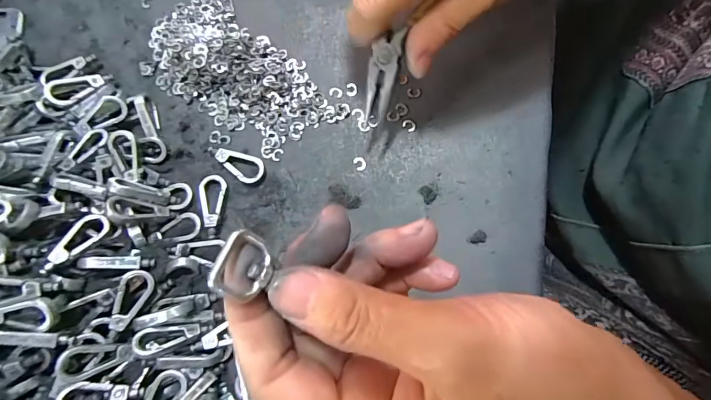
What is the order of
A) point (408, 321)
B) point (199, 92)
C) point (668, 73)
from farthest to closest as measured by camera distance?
point (668, 73), point (199, 92), point (408, 321)

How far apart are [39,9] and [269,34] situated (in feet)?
0.55

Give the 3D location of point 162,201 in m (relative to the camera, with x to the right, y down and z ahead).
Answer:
(-0.110, 0.001, 0.234)

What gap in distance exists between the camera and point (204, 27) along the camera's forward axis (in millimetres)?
258

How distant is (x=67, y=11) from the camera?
28.2cm

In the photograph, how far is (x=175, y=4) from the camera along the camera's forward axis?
26.7cm

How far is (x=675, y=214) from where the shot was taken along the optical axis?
27.8 centimetres

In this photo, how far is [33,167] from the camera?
0.737ft

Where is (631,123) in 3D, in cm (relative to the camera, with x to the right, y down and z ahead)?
(24.5, -6.8, 33.9)

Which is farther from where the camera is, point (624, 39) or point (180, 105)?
point (624, 39)

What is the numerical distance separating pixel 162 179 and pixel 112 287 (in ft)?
0.21

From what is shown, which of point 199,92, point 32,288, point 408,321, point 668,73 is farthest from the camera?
point 668,73

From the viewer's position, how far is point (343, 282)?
125 millimetres

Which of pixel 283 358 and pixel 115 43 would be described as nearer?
pixel 283 358

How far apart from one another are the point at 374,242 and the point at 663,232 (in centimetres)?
25.8

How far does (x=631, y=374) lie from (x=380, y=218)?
136 mm

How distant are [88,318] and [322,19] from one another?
0.22 m

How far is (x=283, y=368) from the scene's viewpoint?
127 mm

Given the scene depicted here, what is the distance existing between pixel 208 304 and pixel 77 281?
65 mm

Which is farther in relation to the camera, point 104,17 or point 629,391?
point 104,17

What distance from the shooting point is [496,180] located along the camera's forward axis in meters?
0.22

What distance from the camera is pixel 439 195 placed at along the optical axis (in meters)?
0.23

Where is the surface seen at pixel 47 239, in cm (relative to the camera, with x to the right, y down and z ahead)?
(-16.2, 2.1, 21.9)
